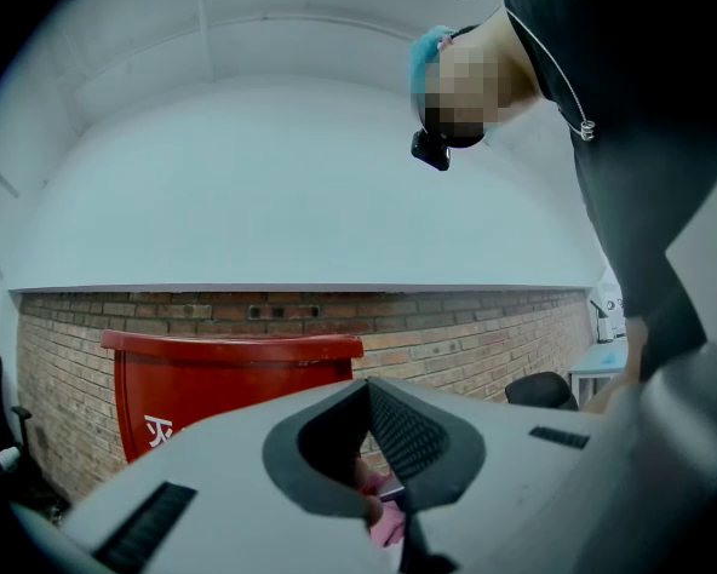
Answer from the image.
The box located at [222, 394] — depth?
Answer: 15.4 centimeters.
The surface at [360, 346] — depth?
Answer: 19.8 centimeters.
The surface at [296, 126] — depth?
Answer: 63.5 centimeters.
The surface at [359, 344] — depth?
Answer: 19.8 centimeters.
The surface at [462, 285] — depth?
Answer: 60.7 centimeters.
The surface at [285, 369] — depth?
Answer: 17.8 centimeters.
